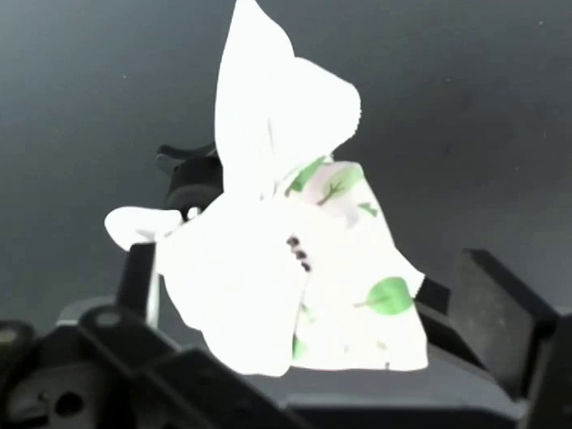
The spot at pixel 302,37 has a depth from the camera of 42 centimeters.
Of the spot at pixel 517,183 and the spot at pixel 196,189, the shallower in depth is the spot at pixel 196,189.
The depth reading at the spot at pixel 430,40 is 43 centimeters.
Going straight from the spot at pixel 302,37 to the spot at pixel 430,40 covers 9 centimeters.
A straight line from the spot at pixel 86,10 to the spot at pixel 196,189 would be 26 centimeters long.
